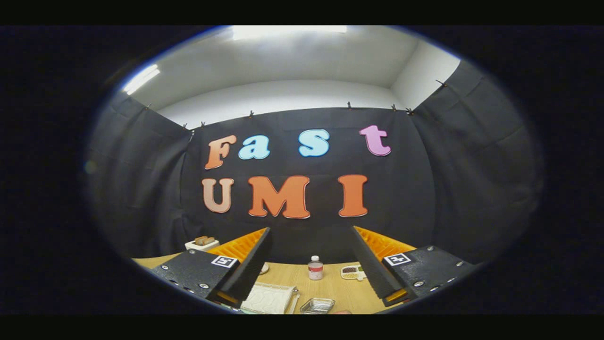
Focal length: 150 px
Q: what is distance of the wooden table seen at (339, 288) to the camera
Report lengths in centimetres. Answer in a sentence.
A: Seen from the camera, the wooden table seen at (339, 288) lies at a depth of 50 centimetres.
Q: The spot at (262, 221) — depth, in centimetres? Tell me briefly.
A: The scene depth at the spot at (262, 221) is 86 centimetres.
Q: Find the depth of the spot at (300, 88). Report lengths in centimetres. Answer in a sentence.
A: Along the camera's viewing axis, the spot at (300, 88) is 149 centimetres out.
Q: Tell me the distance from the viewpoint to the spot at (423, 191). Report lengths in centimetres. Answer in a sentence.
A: From the lens, the spot at (423, 191) is about 78 centimetres away.
